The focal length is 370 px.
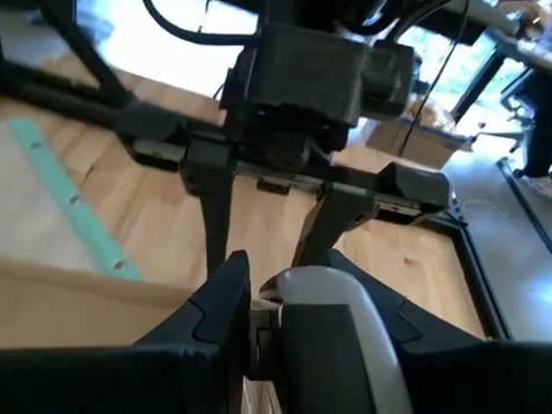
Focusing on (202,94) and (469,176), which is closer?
(202,94)

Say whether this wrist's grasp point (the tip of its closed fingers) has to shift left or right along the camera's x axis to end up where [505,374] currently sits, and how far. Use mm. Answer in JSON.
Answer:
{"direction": "right", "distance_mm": 20}

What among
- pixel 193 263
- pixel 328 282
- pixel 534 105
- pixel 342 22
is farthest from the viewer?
pixel 534 105

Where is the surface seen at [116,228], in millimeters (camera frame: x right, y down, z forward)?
(-179, 24, 407)

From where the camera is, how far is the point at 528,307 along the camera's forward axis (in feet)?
5.714

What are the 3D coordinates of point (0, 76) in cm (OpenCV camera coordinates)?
(-38.2, -18.1, 48.6)

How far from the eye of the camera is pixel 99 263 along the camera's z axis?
1.206ft

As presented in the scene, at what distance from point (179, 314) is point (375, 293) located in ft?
0.131

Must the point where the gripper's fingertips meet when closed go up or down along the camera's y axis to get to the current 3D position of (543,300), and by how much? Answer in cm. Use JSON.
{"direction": "down", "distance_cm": 41.9}

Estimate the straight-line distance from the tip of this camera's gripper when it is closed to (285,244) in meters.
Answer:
0.361

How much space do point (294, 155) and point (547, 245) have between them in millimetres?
2489

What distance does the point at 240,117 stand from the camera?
0.208 m

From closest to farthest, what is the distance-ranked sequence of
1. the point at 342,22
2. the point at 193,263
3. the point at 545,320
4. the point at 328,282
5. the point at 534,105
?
the point at 328,282 < the point at 342,22 < the point at 193,263 < the point at 545,320 < the point at 534,105

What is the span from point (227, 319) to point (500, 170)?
3.068 meters

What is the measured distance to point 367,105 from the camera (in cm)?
19.0

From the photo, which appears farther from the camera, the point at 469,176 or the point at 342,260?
the point at 469,176

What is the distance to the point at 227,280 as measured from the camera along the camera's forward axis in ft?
0.275

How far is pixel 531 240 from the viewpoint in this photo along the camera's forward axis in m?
2.155

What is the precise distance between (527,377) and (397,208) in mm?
184

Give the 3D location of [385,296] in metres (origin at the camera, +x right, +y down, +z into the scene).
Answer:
(0.022, 0.018, 0.078)

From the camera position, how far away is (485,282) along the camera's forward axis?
52.2cm

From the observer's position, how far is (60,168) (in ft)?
1.453

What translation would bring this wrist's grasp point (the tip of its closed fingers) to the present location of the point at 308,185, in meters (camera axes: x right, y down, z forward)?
(0.016, -0.031, 0.113)

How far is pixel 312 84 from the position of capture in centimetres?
16.1

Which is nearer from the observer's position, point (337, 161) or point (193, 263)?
point (193, 263)

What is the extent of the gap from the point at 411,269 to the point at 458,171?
2.245 metres

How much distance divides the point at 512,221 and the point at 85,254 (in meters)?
2.447
